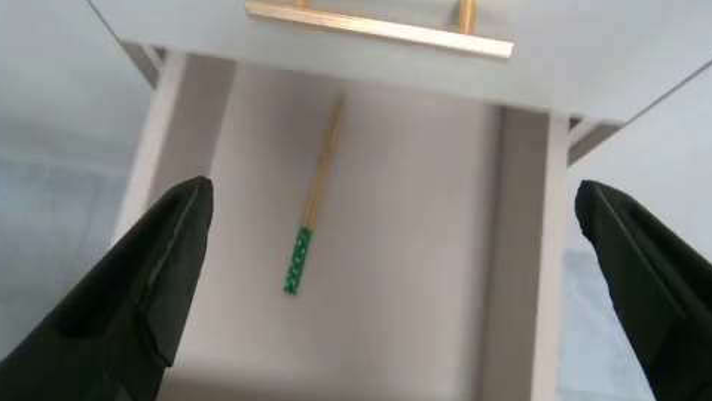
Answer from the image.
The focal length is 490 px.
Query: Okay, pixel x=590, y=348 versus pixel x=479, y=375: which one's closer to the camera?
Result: Pixel x=479, y=375.
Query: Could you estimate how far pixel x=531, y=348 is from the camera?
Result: 39.8 cm.
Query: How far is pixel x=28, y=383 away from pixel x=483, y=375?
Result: 48.4 cm.
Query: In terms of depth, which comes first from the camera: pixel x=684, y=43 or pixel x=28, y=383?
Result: Pixel x=28, y=383.
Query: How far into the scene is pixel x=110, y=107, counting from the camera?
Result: 49.8 cm.
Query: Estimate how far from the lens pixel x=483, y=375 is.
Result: 49.1 cm.
